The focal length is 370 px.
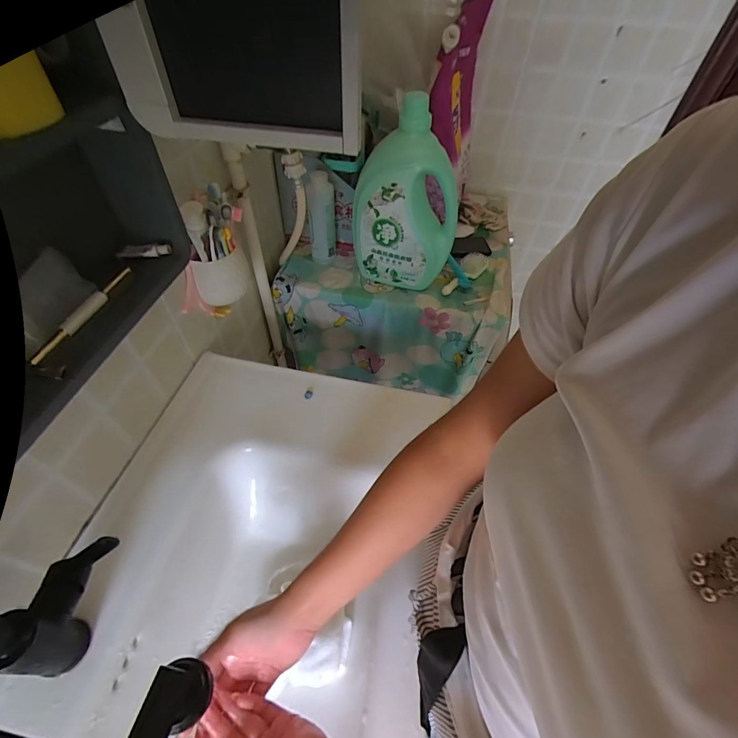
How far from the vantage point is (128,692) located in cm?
43.9

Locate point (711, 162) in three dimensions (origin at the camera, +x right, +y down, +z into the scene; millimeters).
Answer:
(140, -85, 153)

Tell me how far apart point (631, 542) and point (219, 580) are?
58.6cm

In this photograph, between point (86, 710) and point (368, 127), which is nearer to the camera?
point (86, 710)

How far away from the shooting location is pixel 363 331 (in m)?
0.94

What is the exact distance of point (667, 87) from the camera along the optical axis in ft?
3.04

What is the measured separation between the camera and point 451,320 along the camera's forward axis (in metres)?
0.85

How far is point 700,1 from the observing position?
0.82 metres

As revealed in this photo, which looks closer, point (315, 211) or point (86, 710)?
point (86, 710)

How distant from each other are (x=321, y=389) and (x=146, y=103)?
444 mm

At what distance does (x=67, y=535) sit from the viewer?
478 millimetres

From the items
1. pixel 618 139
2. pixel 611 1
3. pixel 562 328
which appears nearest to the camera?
pixel 562 328

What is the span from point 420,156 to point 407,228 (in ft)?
0.45

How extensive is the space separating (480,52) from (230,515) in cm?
110.2

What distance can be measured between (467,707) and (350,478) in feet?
1.09

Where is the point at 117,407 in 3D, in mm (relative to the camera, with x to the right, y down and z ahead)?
(-354, 54, 524)

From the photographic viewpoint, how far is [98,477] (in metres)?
0.51

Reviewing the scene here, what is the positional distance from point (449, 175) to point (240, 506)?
0.72 m

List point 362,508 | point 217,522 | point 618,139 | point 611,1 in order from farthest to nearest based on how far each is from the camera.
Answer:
point 618,139, point 611,1, point 217,522, point 362,508

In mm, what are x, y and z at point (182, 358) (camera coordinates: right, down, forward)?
(-324, -19, 648)

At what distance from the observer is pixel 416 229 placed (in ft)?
2.54

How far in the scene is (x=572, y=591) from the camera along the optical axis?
0.519 ft
